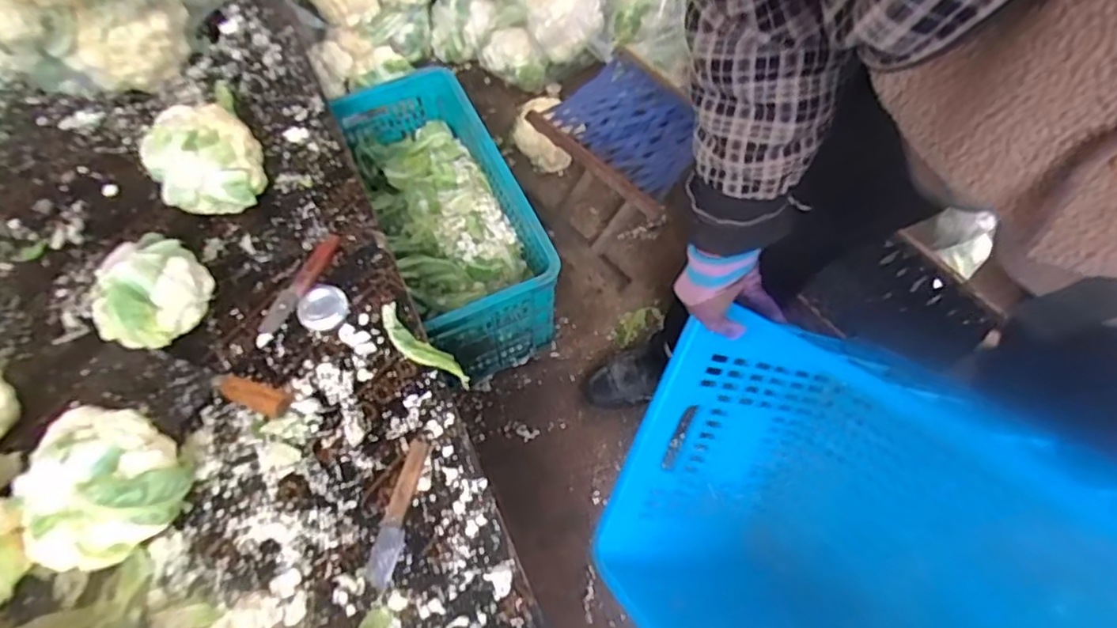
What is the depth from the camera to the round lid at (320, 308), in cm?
85.3
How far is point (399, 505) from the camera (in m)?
0.72
